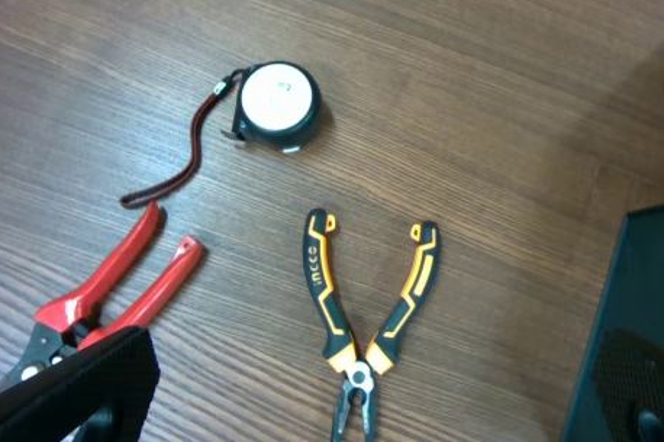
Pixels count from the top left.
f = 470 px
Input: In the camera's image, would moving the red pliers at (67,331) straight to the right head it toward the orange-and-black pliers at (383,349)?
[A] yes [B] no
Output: A
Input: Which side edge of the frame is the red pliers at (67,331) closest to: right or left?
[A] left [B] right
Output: A
